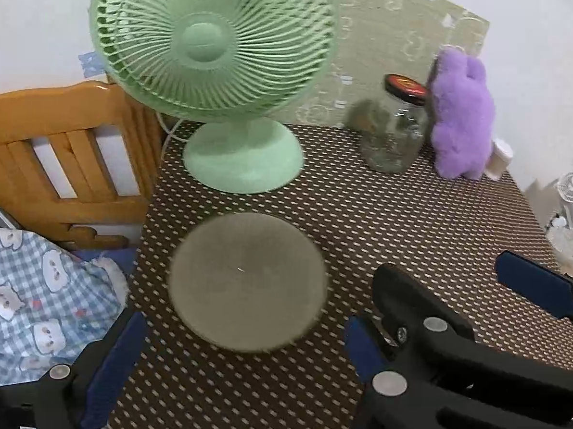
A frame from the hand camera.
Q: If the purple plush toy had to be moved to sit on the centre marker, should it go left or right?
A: left
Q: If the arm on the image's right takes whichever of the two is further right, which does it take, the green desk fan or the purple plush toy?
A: the purple plush toy
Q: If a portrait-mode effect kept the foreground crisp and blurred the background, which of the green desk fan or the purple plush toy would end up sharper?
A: the green desk fan
